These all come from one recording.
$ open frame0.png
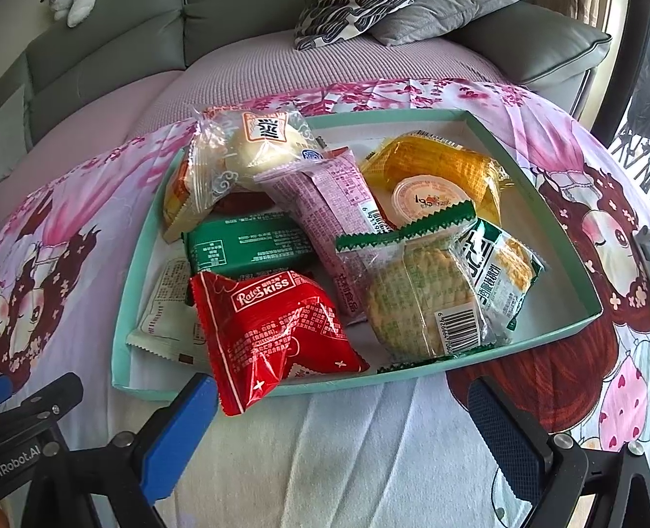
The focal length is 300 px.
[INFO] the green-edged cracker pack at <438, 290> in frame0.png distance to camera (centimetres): 12.2
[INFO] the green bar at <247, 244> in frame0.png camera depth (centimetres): 16.6
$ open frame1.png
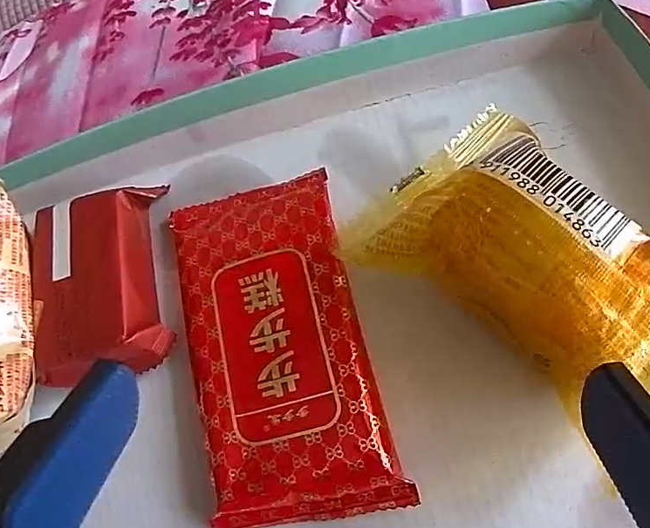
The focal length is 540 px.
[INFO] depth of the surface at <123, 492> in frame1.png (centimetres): 16.3
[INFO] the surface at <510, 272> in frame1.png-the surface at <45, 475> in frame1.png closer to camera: surface at <45, 475> in frame1.png
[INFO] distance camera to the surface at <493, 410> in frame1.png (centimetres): 15.1
